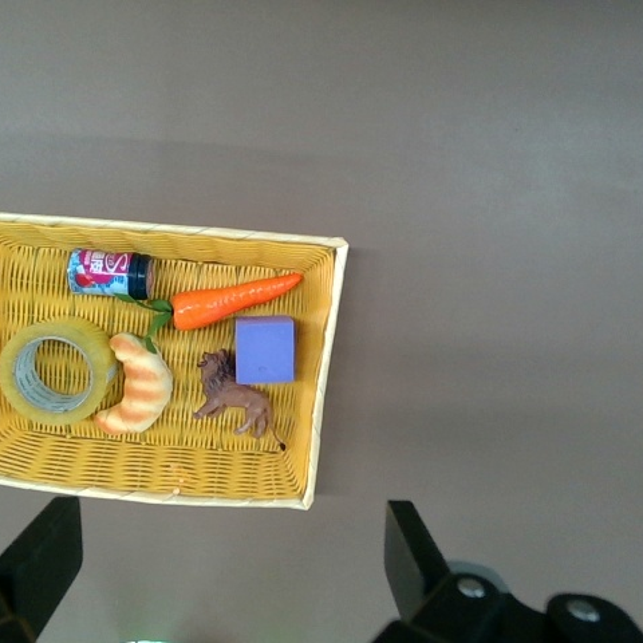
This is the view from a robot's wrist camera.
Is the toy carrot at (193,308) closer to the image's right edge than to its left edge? no
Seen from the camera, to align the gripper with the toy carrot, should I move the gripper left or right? left
